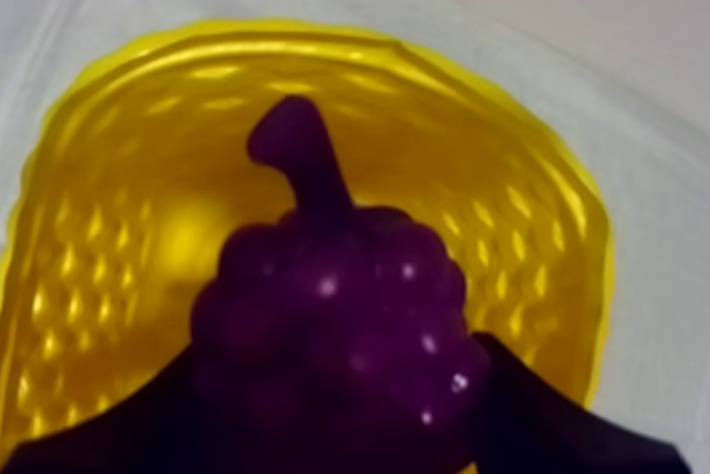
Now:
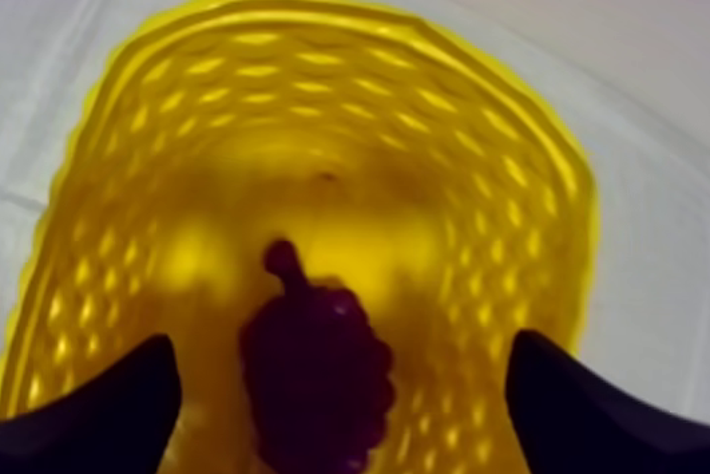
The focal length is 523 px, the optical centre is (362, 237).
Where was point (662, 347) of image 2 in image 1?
[674, 357]
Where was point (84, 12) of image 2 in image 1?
[45, 35]
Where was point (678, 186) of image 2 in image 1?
[689, 186]
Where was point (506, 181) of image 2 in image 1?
[508, 210]
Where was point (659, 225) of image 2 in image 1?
[670, 229]
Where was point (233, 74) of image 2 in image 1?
[196, 110]
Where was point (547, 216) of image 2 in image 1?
[555, 249]
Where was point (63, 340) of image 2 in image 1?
[38, 420]
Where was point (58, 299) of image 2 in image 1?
[26, 380]
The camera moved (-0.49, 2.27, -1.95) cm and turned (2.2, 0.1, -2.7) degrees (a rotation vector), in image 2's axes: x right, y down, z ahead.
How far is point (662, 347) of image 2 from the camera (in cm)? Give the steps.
Match in image 1: (674, 357)
Lens distortion: too large to triangulate
Depth by eye ≈ 28.6 cm
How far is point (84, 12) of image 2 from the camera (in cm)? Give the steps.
Match in image 1: (45, 35)
Lens distortion: too large to triangulate
Depth by eye ≈ 25.2 cm
